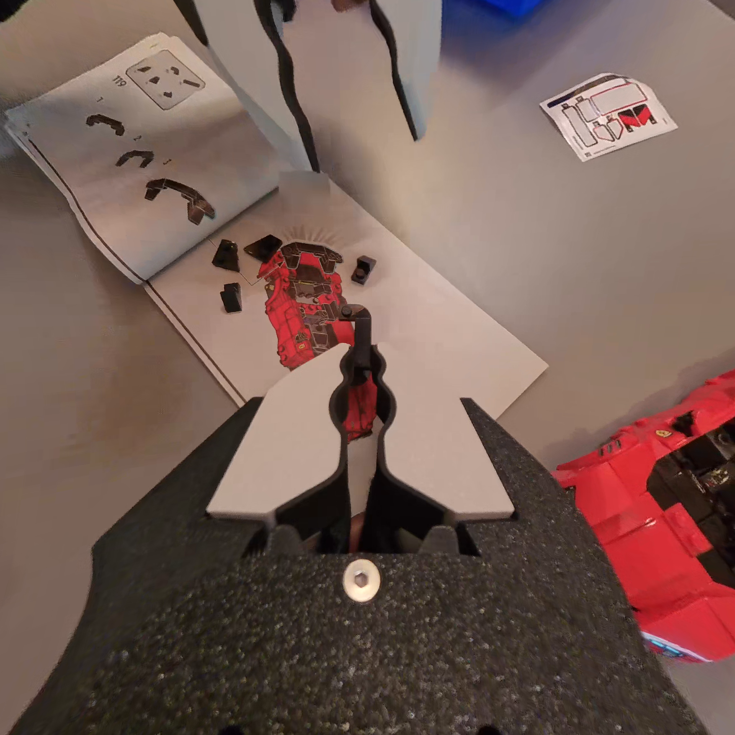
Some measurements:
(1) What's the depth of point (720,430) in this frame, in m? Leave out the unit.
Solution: 0.135
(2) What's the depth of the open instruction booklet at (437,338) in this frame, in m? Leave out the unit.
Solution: 0.161
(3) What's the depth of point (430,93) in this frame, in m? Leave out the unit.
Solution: 0.120
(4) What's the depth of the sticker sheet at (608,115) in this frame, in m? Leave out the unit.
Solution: 0.195
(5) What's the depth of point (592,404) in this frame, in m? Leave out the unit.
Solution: 0.148
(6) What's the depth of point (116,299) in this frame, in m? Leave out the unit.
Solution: 0.176
